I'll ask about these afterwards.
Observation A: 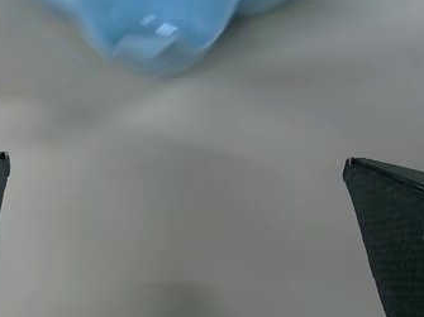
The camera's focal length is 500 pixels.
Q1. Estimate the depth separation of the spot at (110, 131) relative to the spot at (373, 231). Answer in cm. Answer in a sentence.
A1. Relative to the spot at (373, 231), the spot at (110, 131) is further back by 6.8 cm.

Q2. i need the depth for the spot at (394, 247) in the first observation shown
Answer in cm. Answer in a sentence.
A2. The spot at (394, 247) in the first observation shown sits 9.1 cm from the camera.

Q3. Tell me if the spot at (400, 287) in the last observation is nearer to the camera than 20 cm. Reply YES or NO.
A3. YES.

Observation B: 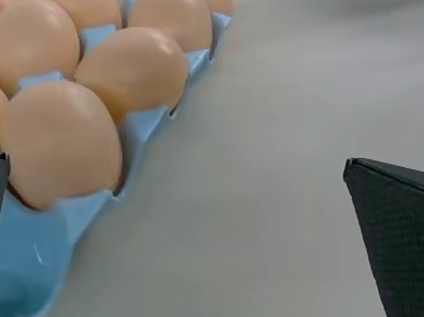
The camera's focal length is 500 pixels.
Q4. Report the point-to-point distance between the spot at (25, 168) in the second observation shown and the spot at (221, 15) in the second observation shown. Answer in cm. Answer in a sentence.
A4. distance from the spot at (25, 168) in the second observation shown to the spot at (221, 15) in the second observation shown is roughly 13.6 cm

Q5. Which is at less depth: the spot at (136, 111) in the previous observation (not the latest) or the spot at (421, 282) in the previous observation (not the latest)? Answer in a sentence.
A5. Of the spot at (136, 111) in the previous observation (not the latest) and the spot at (421, 282) in the previous observation (not the latest), the camera is closer to the spot at (421, 282) in the previous observation (not the latest).

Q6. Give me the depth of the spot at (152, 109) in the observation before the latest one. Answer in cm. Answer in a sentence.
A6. The z-distance from the camera to the spot at (152, 109) in the observation before the latest one is 17.5 cm.

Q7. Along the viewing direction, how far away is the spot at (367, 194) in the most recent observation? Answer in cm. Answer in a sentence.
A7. The spot at (367, 194) in the most recent observation lies at roughly 10.0 cm from the camera.

